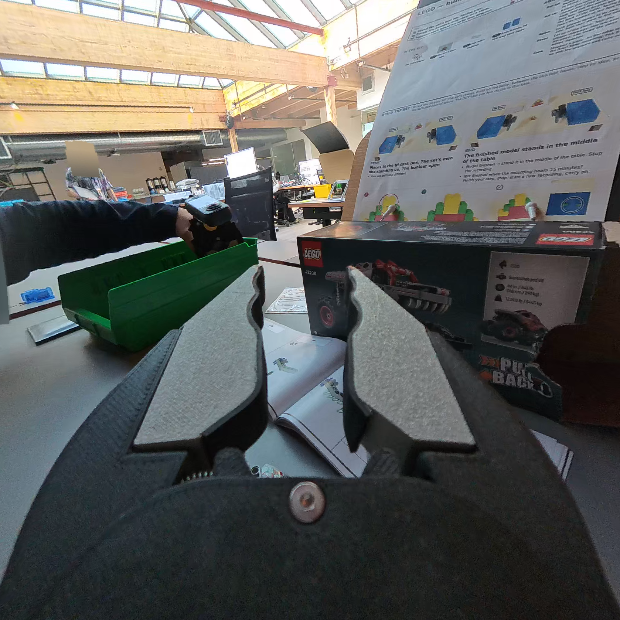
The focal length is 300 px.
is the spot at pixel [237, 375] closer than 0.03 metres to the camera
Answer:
No
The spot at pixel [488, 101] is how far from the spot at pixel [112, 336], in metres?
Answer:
0.578
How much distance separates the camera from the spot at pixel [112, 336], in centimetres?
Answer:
41.4
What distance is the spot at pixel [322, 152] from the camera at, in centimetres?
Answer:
214.5
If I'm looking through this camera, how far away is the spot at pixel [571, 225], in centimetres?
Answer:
24.2
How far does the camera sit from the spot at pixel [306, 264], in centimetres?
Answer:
35.3
